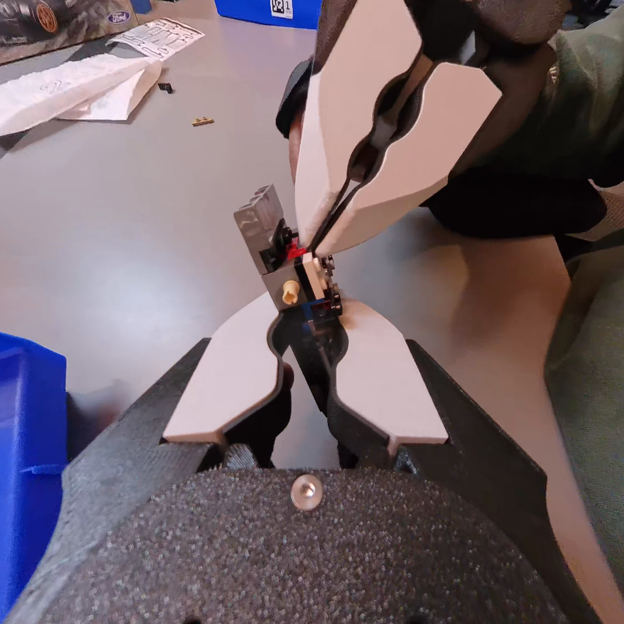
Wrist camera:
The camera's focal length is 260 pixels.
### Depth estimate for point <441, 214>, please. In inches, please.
9.8 inches

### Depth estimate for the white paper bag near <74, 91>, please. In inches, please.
11.6 inches

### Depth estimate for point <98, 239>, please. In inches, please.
9.1 inches

